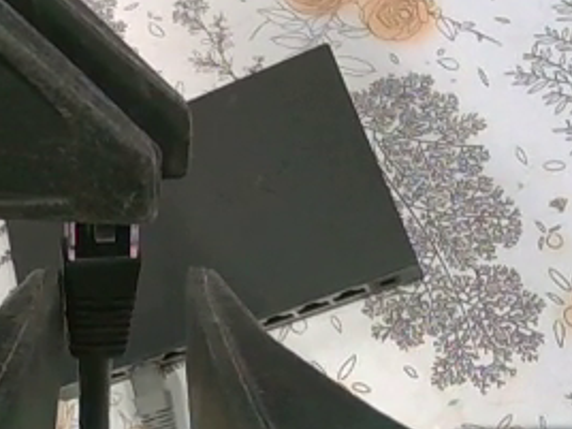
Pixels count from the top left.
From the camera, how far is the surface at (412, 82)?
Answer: 36.4 cm
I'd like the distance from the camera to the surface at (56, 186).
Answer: 12.2 cm
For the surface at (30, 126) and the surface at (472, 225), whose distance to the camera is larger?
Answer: The surface at (472, 225)
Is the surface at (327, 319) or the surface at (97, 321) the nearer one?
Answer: The surface at (97, 321)
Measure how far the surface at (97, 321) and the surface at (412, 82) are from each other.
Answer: 24.8 cm
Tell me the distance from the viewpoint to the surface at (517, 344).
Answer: 32.5 cm
